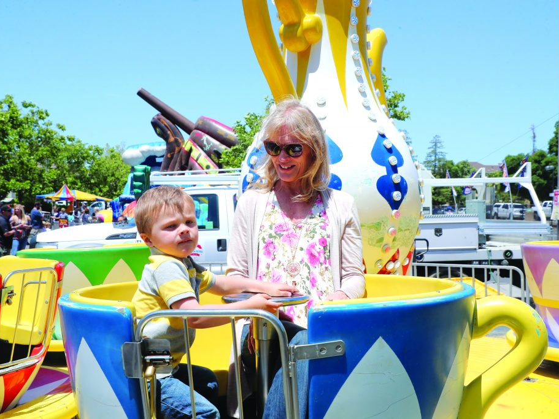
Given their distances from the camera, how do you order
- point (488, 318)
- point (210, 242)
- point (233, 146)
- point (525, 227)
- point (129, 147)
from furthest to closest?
point (129, 147) > point (233, 146) > point (525, 227) > point (210, 242) > point (488, 318)

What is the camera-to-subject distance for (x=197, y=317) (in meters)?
1.68

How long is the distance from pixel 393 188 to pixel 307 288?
1.43 metres

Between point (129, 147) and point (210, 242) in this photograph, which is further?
point (129, 147)

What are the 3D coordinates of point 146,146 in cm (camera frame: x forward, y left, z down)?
(2689, 646, -306)

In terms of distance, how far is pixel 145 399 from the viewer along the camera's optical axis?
1.53 metres

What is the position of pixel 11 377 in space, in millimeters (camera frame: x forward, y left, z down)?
(2612, 1269, 795)

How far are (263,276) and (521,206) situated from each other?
137 ft

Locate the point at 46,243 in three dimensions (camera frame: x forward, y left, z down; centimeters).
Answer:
(763, 321, 47)

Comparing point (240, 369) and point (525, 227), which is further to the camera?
point (525, 227)

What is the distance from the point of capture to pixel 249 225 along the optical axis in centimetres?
226

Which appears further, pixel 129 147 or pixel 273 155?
pixel 129 147

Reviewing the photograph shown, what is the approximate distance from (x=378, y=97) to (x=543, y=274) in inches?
61.2

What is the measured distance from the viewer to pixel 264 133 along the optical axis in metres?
2.27

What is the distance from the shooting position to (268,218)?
2.25m

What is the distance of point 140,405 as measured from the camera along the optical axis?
1.54 meters

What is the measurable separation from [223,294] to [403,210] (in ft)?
5.22

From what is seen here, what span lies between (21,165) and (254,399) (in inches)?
1074

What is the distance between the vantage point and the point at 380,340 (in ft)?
4.67

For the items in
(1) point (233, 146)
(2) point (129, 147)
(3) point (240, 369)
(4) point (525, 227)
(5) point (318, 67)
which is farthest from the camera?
(2) point (129, 147)

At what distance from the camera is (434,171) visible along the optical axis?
76.8 metres

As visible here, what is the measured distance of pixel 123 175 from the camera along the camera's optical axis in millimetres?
57712

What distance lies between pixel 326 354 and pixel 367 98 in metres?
2.46
